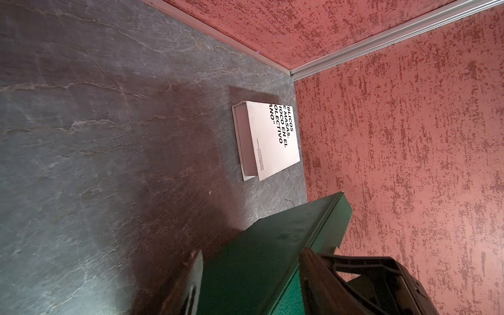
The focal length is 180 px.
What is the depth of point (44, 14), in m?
0.175
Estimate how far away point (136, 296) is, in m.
0.219
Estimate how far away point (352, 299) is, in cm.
6.2
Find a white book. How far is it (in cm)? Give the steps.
Location: (264, 127)
Edge pixels: (261, 103), (272, 174)
Size in the image = √((272 − 261)² + (174 − 103)²) = 72 px
Actual size ≈ 15.3 cm
Depth = focal length × actual size ÷ size in the image = 180 × 15.3 ÷ 72 = 38.2 cm
